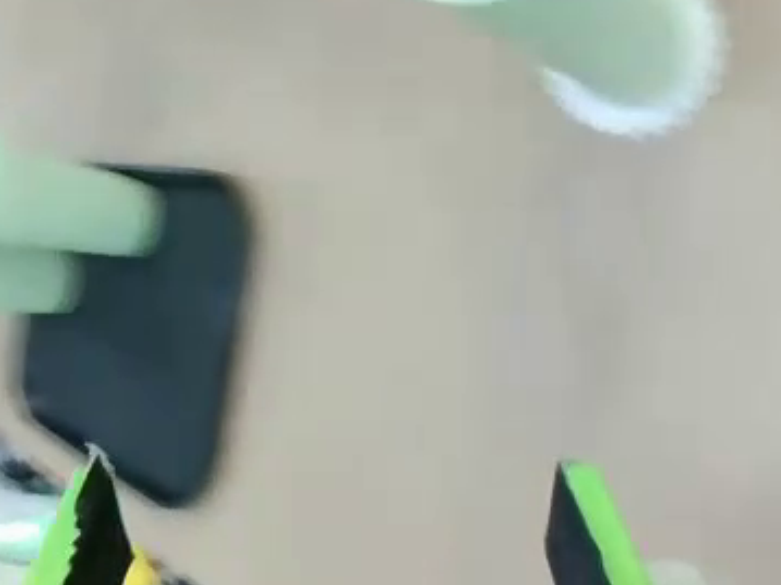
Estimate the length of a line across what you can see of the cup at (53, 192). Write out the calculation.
Actual size ~ 7.1 cm
Edge pixels: (48, 249), (57, 160)
Size in pixels = sqrt((57 - 48)**2 + (249 - 160)**2) = 89 px
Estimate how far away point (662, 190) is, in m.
0.372
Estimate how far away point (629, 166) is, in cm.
38.5
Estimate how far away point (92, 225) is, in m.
0.614
